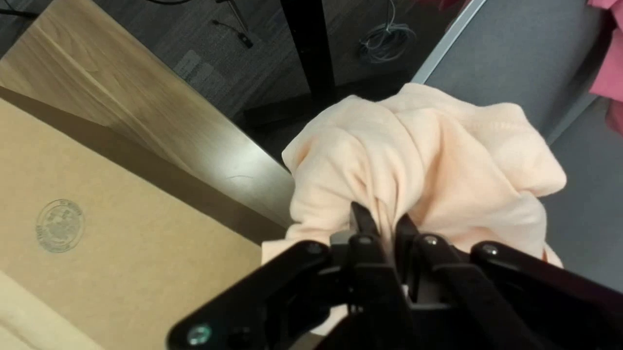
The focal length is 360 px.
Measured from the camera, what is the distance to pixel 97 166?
0.343 meters

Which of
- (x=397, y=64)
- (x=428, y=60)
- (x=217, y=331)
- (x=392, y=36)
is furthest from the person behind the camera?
(x=397, y=64)

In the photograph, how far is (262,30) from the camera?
56.66 inches

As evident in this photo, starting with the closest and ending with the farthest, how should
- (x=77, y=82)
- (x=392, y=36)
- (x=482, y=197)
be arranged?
(x=482, y=197) → (x=77, y=82) → (x=392, y=36)

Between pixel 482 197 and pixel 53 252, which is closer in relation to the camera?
pixel 482 197

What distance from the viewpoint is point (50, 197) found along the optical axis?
1.130ft

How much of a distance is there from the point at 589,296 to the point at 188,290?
29.4 cm

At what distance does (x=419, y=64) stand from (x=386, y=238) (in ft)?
4.333

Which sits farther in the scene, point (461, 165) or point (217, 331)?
point (461, 165)

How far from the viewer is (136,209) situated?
33.1cm

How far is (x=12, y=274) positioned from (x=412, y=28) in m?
1.390

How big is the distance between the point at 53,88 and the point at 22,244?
0.449 m

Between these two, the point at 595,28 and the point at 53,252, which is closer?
the point at 595,28

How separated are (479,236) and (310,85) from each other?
0.984 m

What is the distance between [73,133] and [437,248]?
0.406m

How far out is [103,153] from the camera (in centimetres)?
35.7

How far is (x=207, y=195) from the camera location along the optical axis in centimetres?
46.6

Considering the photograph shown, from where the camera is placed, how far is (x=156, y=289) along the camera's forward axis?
12.56 inches

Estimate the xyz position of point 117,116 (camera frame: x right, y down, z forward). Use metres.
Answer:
(-0.351, -0.109, 0.642)

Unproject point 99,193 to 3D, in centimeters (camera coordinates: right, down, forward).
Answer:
(-20.2, 1.6, 33.9)

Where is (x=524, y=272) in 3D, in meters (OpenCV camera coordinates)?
(0.064, 0.029, 0.108)

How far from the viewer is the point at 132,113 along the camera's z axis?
63.9 cm

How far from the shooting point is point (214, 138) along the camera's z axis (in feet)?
2.009
